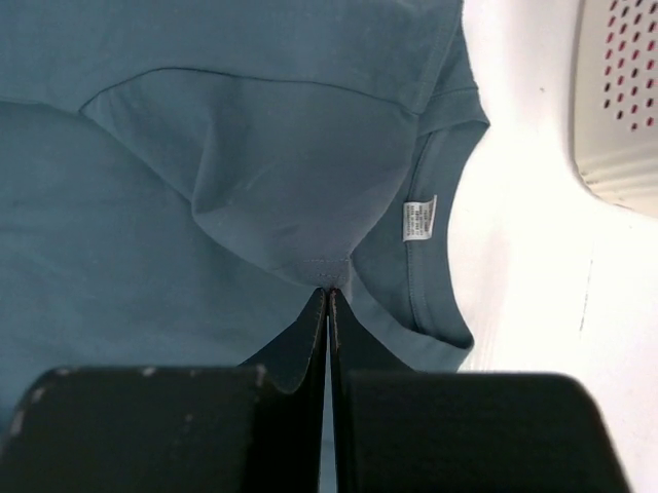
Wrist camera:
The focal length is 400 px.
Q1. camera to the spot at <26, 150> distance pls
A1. 245 millimetres.

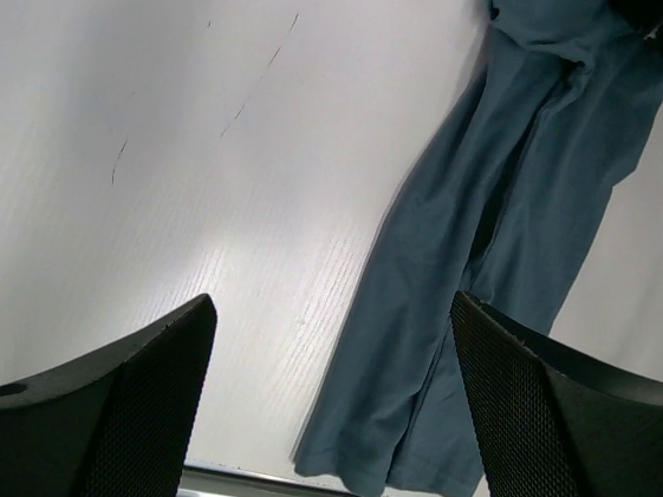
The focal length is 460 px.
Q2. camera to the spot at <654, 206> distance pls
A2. 434 millimetres.

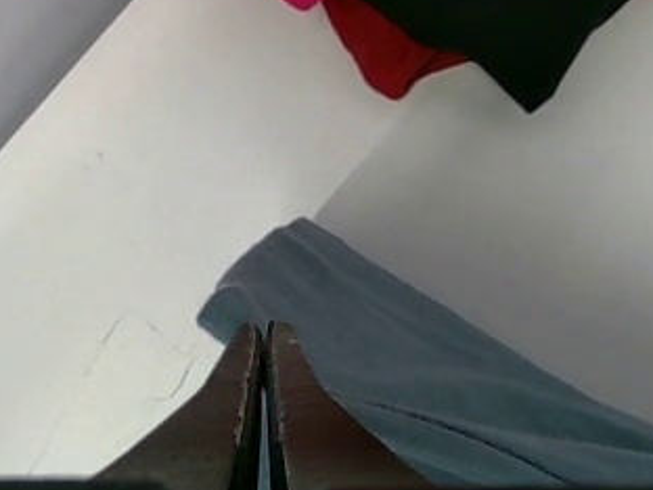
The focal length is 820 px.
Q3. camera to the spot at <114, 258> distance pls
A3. 377 millimetres.

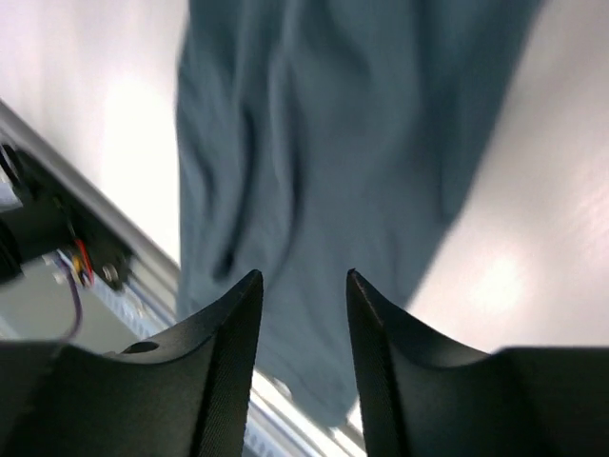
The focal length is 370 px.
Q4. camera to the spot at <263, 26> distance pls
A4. 206 millimetres.

